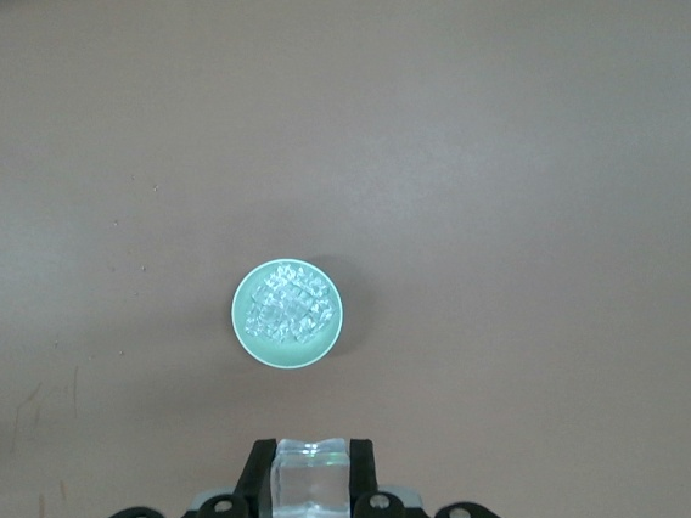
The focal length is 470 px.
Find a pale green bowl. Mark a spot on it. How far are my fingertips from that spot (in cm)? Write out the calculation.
Where the fingertips would meet: pixel (312, 465), depth ≈ 16.4 cm
Pale green bowl: pixel (240, 319), depth ≈ 58.3 cm
Forward = object depth - fingertip depth = 58.3 - 16.4 = 41.9 cm
Right of the fingertips ≈ -11.7 cm
Down from the fingertips ≈ -2.8 cm
Distance = √(forward² + right² + down²) = √(41.9² + (-11.7)² + (-2.8)²) = 43.6 cm
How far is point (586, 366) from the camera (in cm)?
62.3
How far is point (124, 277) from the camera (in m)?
0.614
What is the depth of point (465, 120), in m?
0.586
